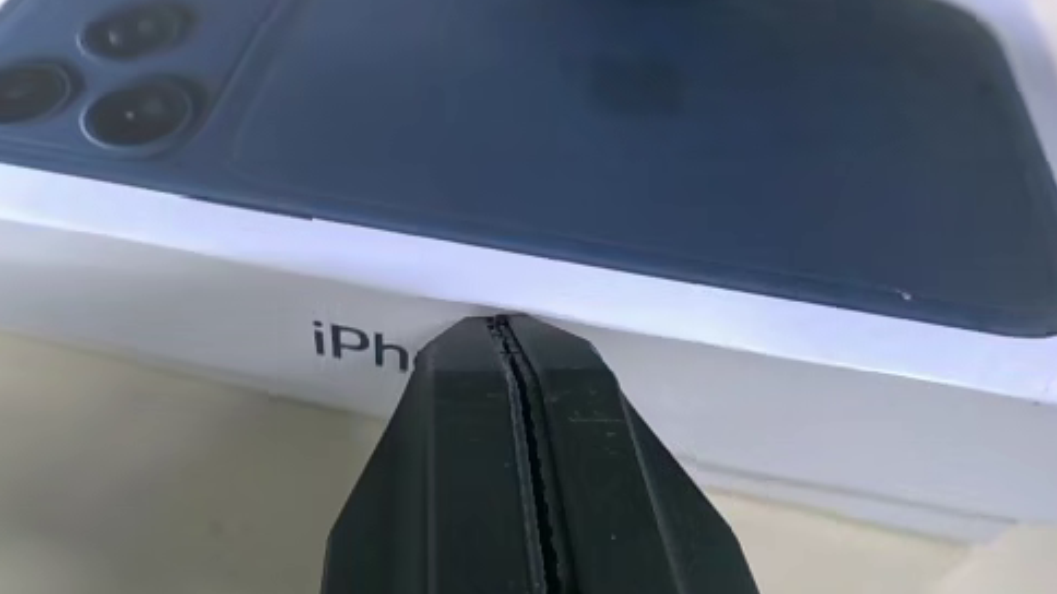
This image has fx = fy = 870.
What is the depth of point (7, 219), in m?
0.104
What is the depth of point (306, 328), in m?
0.107
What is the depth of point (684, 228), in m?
0.102
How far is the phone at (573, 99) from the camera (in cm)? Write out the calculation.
True size ~ 15.1 cm
Endpoints: (4, 4), (1053, 180)
Size in pixels = sqrt((1053 - 4)**2 + (180 - 4)**2) = 1064 px
Depth = focal length * true size / size in pixels = 870 * 15.1 / 1064 = 12.3 cm
